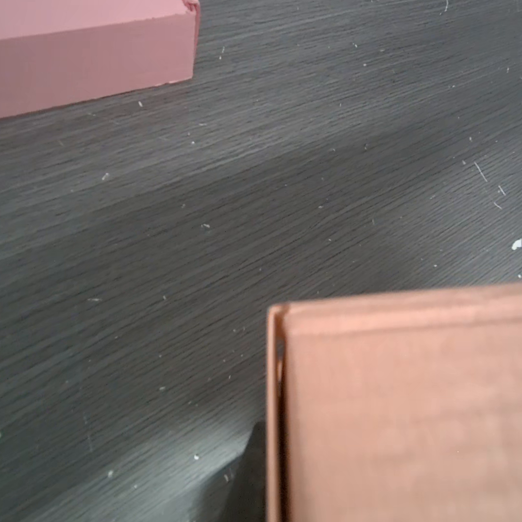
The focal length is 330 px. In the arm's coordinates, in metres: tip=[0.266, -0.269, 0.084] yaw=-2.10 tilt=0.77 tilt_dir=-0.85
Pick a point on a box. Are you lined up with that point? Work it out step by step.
Box: at (497, 422)
Going straight down, the gripper lands at: (234, 405)
Gap right in the picture ≈ 0.018 m
Gap up in the picture ≈ 0.014 m, ignoring height (the point only appears below the landing spot because of the viewpoint)
Picture right, in the arm's axes = (cos(yaw), sin(yaw)) = (cos(-2.10), sin(-2.10)) = (-0.505, -0.863)
Picture up, in the arm's axes = (-sin(yaw), cos(yaw)) = (0.863, -0.505)
Move = gap right * picture right + gap up * picture up = 0.018 * (-0.505, -0.863) + 0.014 * (0.863, -0.505) = (0.003, -0.023) m
New position = tip + move = (0.266, -0.269) + (0.003, -0.023) = (0.269, -0.292) m
Length of the move = sqrt(0.003^2 + (-0.023)^2) = 0.023 m
Lined up (within 0.02 m)? 0.023 >= 0.02, so no
